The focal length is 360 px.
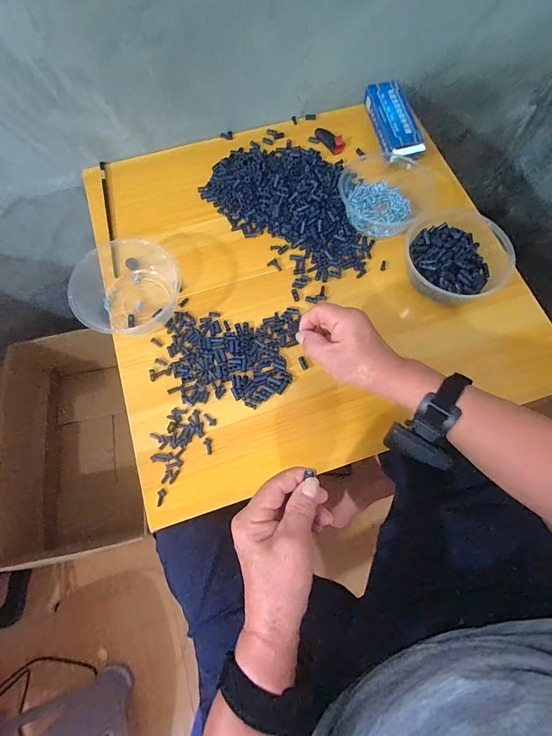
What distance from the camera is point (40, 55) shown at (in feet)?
1.541

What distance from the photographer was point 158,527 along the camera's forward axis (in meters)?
0.435

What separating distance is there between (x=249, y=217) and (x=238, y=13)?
0.859ft

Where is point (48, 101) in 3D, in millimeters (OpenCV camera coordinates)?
(-326, -383, 523)

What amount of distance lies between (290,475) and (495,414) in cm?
20.6

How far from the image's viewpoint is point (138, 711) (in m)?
0.776

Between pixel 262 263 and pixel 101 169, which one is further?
pixel 101 169

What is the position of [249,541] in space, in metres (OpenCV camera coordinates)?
(-0.021, 0.140, 0.293)

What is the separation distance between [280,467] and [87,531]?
75.2 cm

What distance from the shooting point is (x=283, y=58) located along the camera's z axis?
57.0cm

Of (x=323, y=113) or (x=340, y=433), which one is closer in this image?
(x=340, y=433)

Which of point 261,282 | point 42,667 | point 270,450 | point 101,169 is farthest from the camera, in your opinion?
point 42,667

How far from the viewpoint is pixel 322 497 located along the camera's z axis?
0.328 m

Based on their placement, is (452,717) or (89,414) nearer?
(452,717)

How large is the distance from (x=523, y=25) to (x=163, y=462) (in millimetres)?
938

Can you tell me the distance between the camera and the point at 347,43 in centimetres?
58.8

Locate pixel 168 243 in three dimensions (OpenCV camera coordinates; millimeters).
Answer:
(-166, -191, 563)

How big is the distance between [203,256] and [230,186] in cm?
12.6

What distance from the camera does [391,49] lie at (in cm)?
62.6

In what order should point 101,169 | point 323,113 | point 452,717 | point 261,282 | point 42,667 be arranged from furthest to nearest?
point 42,667, point 323,113, point 101,169, point 261,282, point 452,717

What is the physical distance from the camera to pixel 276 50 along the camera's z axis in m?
0.556

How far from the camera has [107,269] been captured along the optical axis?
550 millimetres

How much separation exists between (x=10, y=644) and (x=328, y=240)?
3.491ft
